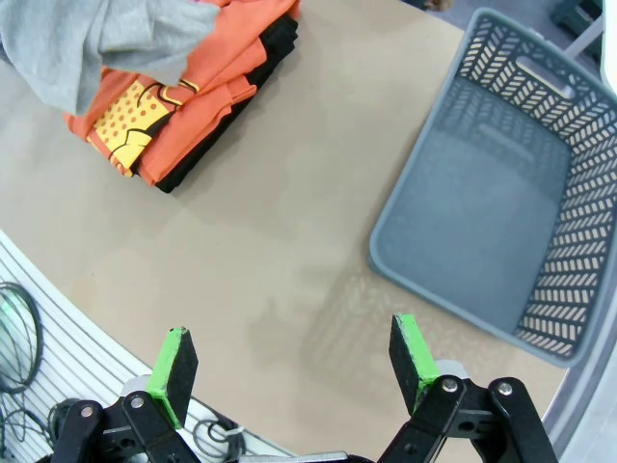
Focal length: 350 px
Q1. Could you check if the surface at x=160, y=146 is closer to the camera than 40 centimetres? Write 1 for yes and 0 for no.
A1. 1

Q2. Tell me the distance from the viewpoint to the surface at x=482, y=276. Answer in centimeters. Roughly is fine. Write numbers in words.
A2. thirty-six centimetres

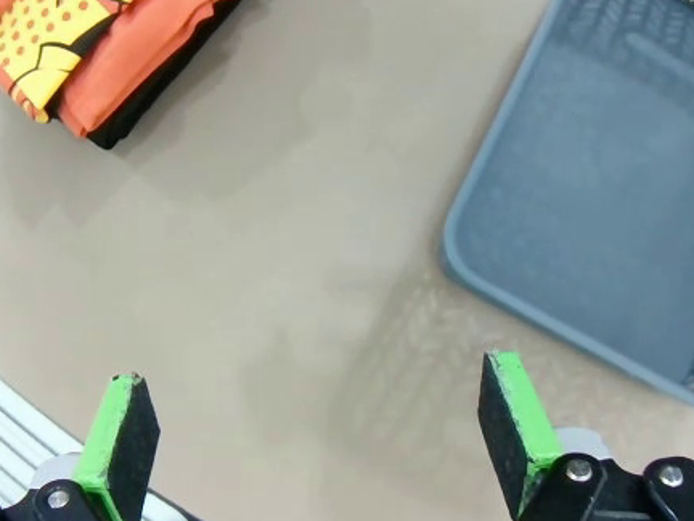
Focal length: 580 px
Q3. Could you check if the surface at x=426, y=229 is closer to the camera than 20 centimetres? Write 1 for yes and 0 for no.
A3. 0

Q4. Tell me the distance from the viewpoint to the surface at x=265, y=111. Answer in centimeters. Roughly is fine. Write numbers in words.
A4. thirty-nine centimetres

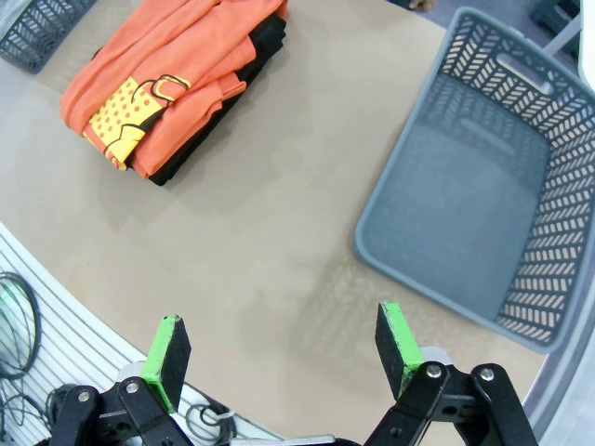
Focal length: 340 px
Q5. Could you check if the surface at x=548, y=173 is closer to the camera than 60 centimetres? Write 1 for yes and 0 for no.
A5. 1

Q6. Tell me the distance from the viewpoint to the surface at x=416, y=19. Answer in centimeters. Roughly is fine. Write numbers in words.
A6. forty-one centimetres

